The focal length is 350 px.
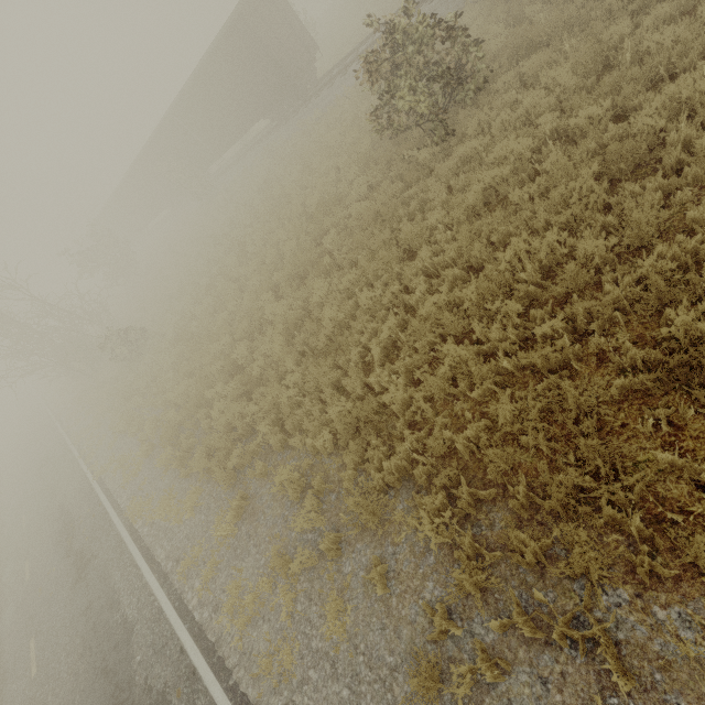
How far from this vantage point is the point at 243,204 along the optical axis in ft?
64.6

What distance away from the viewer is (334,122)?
54.2 feet

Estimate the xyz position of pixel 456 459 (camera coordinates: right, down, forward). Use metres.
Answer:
(1.48, 1.53, 5.03)

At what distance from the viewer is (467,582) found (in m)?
3.68

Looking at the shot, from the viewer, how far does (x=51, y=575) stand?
1138 cm

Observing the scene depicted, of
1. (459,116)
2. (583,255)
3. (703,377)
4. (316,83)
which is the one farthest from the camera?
(316,83)

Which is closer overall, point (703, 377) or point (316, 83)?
point (703, 377)

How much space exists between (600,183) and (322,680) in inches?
320

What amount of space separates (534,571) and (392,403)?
317 cm

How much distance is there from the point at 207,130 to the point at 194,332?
16480mm

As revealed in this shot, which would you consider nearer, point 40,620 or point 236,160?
point 40,620

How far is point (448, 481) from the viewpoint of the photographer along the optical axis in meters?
4.59

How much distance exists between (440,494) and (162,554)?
735cm

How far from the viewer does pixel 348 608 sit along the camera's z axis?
15.6 feet

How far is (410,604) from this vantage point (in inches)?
170

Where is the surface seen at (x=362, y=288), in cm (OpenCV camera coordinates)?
(25, -153, 836)

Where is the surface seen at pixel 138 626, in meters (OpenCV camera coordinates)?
(-4.42, 5.65, 7.27)

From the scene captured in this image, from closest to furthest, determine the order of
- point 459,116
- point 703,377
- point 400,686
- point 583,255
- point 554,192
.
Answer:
point 703,377 → point 400,686 → point 583,255 → point 554,192 → point 459,116

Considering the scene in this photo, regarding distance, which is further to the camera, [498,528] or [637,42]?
[637,42]

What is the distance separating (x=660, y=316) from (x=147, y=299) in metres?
26.4

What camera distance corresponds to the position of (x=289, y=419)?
24.0 ft

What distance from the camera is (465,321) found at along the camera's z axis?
5.93 m

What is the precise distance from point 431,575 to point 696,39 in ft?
29.9
